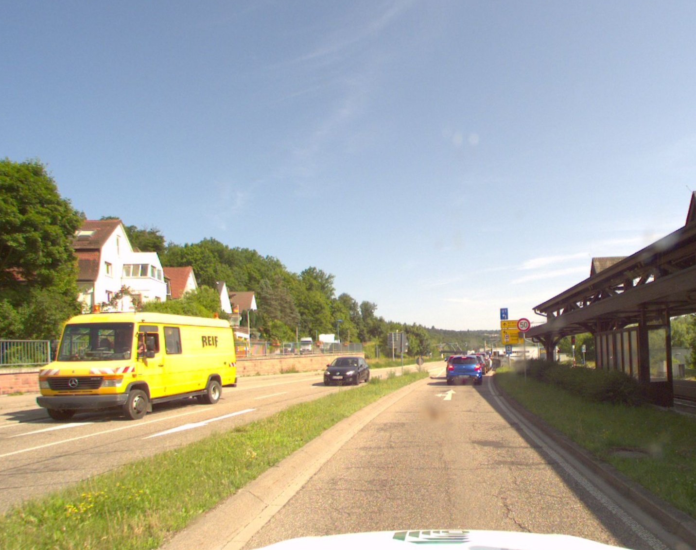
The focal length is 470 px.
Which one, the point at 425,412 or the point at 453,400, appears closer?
the point at 425,412

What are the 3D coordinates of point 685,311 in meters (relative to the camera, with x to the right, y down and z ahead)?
(11.46, 1.12, 14.37)

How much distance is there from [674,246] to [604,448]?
37.4 ft

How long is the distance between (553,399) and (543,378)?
19.9 feet

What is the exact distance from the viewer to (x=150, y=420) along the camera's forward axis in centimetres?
1133

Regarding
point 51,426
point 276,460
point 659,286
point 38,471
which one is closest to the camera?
point 276,460

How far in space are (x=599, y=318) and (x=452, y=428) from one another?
33.5 feet

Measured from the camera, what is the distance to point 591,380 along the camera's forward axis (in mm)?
11644

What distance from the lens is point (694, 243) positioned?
38.0ft

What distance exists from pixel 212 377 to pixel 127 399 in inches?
174

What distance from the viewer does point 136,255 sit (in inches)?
1879

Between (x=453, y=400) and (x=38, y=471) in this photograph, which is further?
(x=453, y=400)

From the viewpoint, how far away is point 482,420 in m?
9.66

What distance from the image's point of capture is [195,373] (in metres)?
14.7

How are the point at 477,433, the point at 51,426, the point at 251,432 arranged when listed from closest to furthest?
1. the point at 251,432
2. the point at 477,433
3. the point at 51,426

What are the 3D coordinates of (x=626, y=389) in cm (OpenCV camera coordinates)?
(693, 274, 1049)

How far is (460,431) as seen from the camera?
8.31m

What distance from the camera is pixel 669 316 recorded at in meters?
12.7

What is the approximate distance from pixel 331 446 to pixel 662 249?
36.3 feet

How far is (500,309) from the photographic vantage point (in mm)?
34890

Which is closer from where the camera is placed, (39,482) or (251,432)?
(39,482)

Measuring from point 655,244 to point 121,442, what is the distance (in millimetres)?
13606

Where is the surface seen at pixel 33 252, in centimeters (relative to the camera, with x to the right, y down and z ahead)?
(-1801, -94, 3175)
